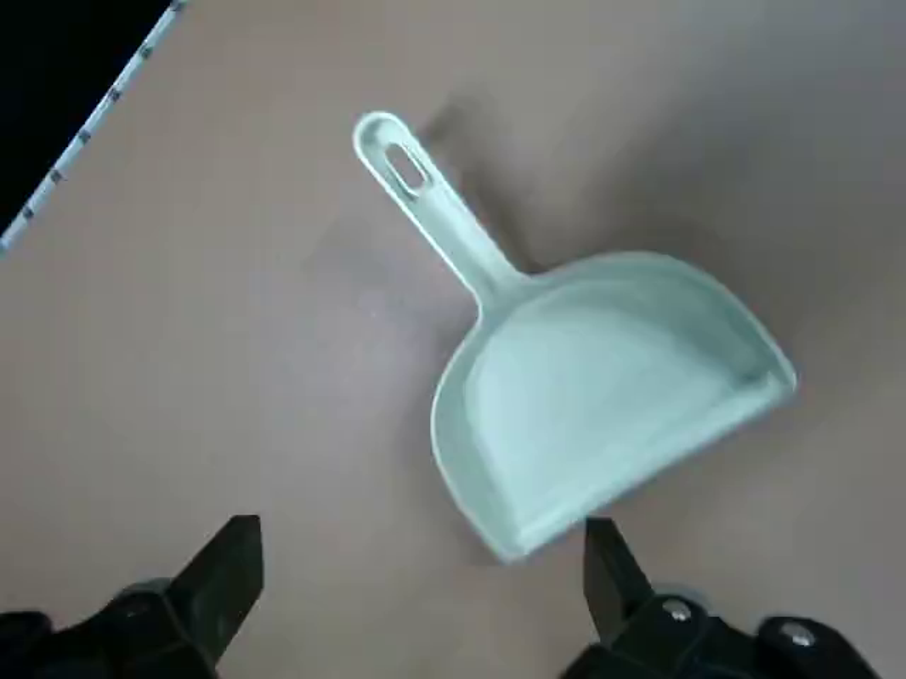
Suppose the robot is aiming for the handle but is positioned above the pale dustpan by mistake. To fix this, should it move right or left?

Left.

Nudge the pale dustpan a little rightward in the picture: are the handle and the pale dustpan then closer together or further apart?

Further apart.

